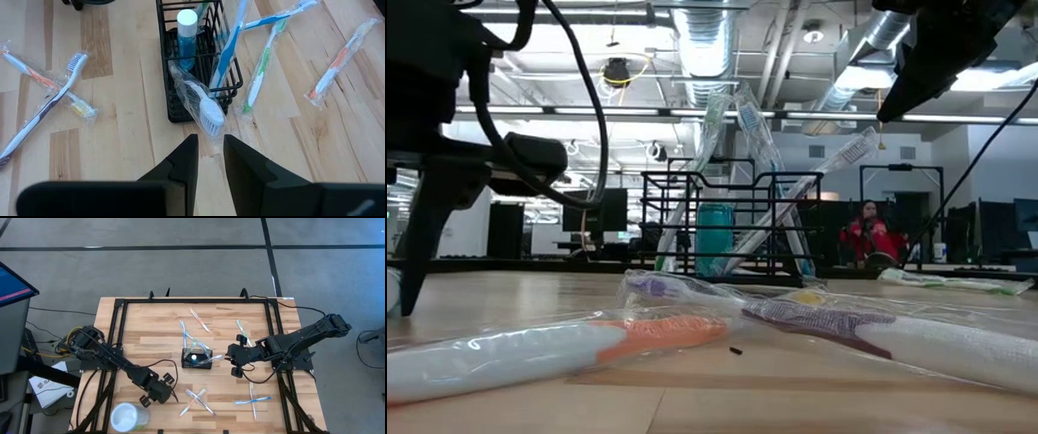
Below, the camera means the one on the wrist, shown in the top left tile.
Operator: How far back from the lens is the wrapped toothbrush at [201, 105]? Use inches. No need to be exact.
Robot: About 6 inches
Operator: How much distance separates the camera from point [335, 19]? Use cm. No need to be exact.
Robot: About 35 centimeters
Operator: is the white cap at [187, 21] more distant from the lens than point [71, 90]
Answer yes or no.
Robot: No
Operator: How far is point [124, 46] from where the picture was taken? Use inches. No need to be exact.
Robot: About 12 inches
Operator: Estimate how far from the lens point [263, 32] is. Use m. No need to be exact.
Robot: About 0.33 meters
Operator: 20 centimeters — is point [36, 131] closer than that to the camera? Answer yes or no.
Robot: No
